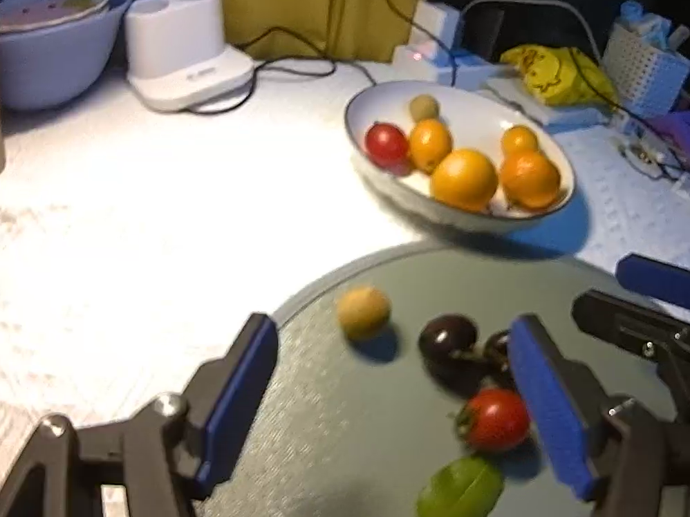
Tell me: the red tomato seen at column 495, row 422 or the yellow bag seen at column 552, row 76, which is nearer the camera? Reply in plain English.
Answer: Between the yellow bag seen at column 552, row 76 and the red tomato seen at column 495, row 422, the nearer to the camera turns out to be the red tomato.
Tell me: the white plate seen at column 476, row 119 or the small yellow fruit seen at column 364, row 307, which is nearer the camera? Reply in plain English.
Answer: Between the small yellow fruit seen at column 364, row 307 and the white plate seen at column 476, row 119, the nearer to the camera turns out to be the small yellow fruit.
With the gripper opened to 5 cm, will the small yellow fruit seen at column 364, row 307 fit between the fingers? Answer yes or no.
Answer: yes
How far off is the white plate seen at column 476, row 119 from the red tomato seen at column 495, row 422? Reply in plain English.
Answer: The straight-line distance between the red tomato seen at column 495, row 422 and the white plate seen at column 476, row 119 is 11.0 in.
